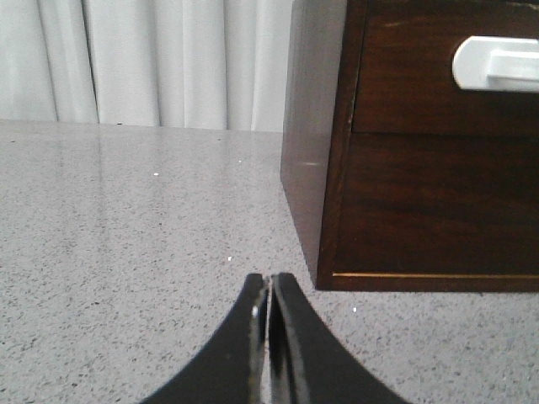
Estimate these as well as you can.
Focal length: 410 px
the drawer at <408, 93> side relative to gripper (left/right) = Right
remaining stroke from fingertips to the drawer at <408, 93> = 16.2 cm
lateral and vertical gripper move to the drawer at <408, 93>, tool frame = 8.8 cm right, 3.5 cm up
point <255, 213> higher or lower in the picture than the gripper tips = Higher
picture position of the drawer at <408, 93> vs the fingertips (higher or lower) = Higher
